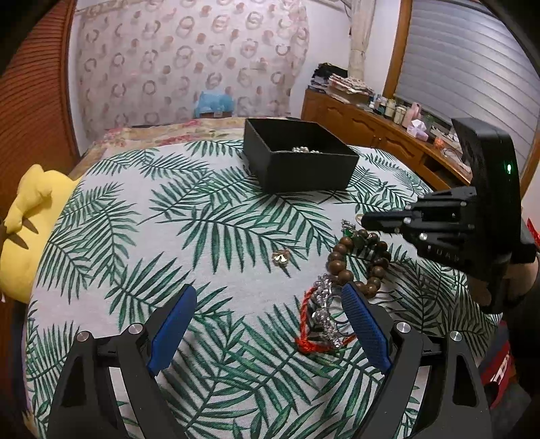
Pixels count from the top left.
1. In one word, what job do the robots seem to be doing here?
Tidying
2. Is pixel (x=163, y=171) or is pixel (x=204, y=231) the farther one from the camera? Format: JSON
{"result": "pixel (x=163, y=171)"}
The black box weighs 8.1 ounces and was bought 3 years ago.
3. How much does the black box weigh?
The black box weighs 8.1 ounces.
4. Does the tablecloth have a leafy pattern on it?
Yes, it is covered in green leaves on a white background.
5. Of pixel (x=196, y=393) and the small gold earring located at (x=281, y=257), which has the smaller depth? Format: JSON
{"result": "pixel (x=196, y=393)"}
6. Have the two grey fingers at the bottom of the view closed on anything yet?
No, they're open
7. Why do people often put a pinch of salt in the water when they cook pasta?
It seasons the pasta as it cooks, so it tastes less bland.
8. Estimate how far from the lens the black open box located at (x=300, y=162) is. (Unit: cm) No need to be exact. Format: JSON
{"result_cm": 22}
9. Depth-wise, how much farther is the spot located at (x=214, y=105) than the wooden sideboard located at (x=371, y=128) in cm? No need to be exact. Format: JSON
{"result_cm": 37}
